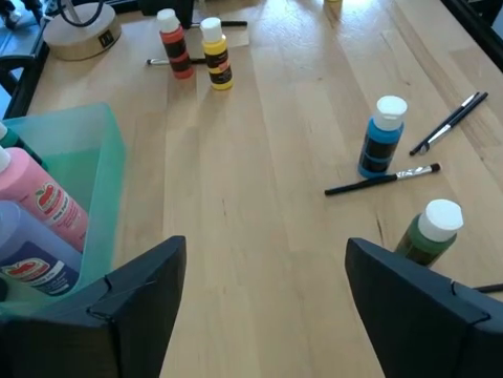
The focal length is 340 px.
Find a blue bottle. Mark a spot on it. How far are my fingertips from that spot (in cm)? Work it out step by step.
Where the fingertips would meet: at (265, 251), depth ≈ 11.0 cm
Blue bottle: at (383, 134), depth ≈ 33.8 cm
Ahead = object depth - fingertip depth = 33.8 - 11.0 = 22.8 cm
Right of the fingertips ≈ 13.9 cm
Down from the fingertips ≈ -7.6 cm
Straight-line distance = sqrt(ahead^2 + right^2 + down^2) = sqrt(22.8^2 + 13.9^2 + (-7.6)^2) = 27.8 cm
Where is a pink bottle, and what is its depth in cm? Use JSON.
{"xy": [13, 179], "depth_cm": 28.7}
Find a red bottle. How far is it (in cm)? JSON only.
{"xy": [171, 27], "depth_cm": 48.0}
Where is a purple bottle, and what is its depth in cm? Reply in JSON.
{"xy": [5, 239], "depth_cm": 25.4}
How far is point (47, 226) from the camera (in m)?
0.331
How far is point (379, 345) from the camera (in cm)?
8.6
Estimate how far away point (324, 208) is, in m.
0.383
